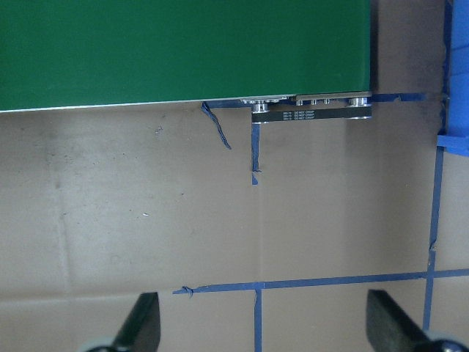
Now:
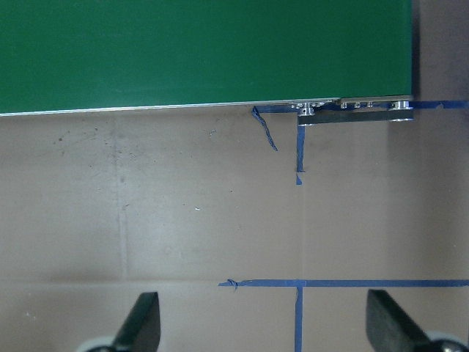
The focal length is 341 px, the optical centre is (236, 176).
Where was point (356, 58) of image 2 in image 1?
[312, 50]
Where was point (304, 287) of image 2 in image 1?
[263, 290]
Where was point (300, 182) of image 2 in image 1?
[255, 182]
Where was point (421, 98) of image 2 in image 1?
[378, 91]
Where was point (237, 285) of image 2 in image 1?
[192, 292]
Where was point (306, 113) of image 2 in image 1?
[260, 110]
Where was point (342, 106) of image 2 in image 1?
[298, 103]
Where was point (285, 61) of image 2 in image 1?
[235, 53]
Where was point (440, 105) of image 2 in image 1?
[398, 98]
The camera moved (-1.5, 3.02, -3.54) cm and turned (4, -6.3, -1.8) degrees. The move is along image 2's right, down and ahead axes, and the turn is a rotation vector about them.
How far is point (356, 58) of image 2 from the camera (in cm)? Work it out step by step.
In image 1: (312, 50)
Lens distortion: small
Corrected for the turn = (312, 50) rotated by (-4, 6.3, 1.8) degrees = (354, 76)
Disparity in y = 76 - 58 = 18 px
Pixels from centre = 76 - 176 = -100 px
Depth = (focal length × move down - pixels from centre × move ahead) / disparity = (341 × 3.02 - (-100) × (-3.54)) / 18 = (1029.82 - 354) / 18 = 675.82 / 18 = 37.5 cm
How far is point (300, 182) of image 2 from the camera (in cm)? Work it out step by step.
In image 1: (255, 182)
Lens distortion: small
Corrected for the turn = (255, 182) rotated by (-4, 6.3, 1.8) degrees = (293, 207)
Disparity in y = 207 - 182 = 25 px
Pixels from centre = 207 - 176 = 31 px
Depth = (focal length × move down - pixels from centre × move ahead) / disparity = (341 × 3.02 - 31 × (-3.54)) / 25 = (1029.82 - (-109.74)) / 25 = 1139.56 / 25 = 45.6 cm
